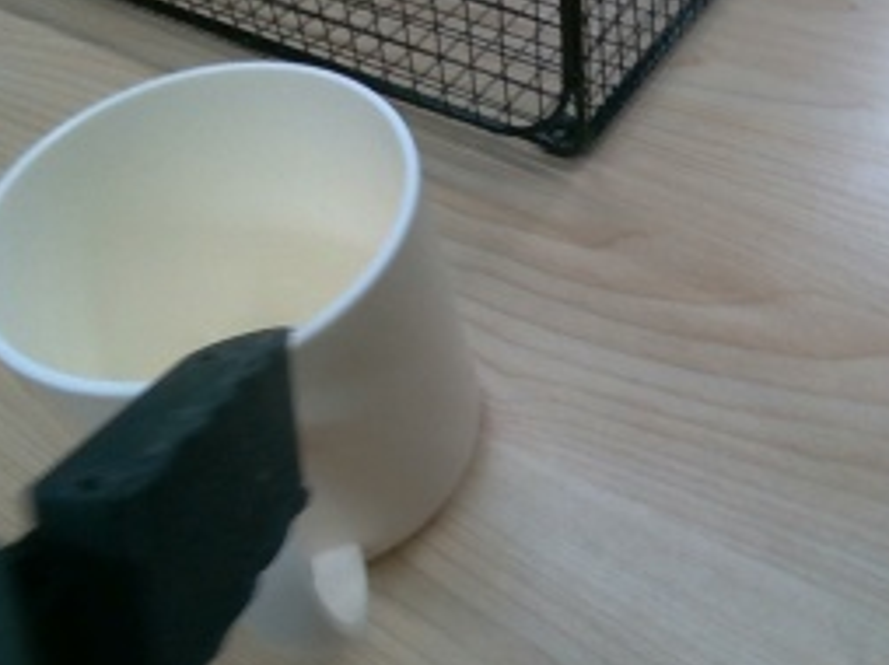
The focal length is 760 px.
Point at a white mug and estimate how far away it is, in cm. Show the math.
Position in the image: (208, 215)
Edge pixels: (81, 114), (447, 494)
Apparent span = √((447 - 81)² + (494 - 114)²) = 528 px
Physical span ≈ 11.4 cm
Depth = focal length · physical span / apparent span = 760 · 11.4 / 528 = 16.4 cm
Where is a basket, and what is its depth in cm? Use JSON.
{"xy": [502, 8], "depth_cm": 31.7}
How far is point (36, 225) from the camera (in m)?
0.147
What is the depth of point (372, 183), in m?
0.169
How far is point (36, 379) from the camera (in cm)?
11.5
